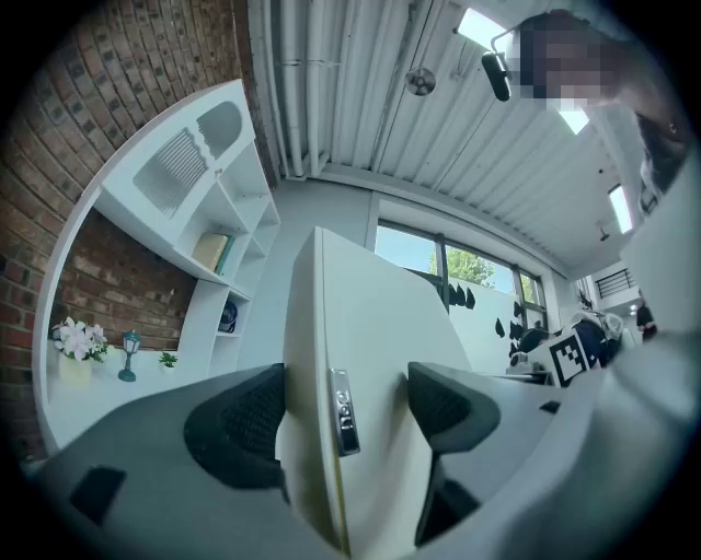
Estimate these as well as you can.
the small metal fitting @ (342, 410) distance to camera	6.3 cm
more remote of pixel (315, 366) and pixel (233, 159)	pixel (233, 159)
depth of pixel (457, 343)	13.8 cm
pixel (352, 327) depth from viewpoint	9.5 cm
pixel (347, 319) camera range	9.6 cm
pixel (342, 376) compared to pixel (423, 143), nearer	pixel (342, 376)
